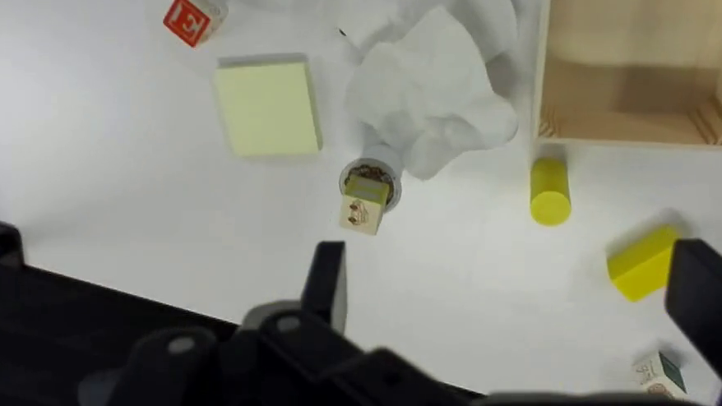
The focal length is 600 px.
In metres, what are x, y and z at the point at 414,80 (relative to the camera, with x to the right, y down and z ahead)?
(0.041, -0.093, 0.453)

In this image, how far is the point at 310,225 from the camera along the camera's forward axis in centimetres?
55.2

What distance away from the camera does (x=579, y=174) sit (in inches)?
18.36

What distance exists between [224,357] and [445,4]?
362mm

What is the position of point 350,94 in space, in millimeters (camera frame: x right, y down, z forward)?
(-8, -83, 459)

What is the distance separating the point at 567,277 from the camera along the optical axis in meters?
0.514

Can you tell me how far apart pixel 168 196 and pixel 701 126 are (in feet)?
1.478

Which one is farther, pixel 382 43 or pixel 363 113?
pixel 363 113

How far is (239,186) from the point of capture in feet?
1.807

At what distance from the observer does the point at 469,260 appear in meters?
0.530

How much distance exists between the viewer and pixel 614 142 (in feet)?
1.269

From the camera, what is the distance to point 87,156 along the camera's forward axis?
0.576 metres

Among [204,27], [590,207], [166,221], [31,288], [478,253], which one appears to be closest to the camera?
[204,27]

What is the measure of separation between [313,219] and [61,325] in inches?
55.96

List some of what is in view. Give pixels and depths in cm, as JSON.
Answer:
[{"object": "yellow cylinder", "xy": [548, 194], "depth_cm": 41.7}]

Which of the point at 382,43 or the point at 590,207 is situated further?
the point at 590,207

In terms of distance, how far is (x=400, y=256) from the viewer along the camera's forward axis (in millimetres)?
546

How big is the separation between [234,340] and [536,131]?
1.039ft
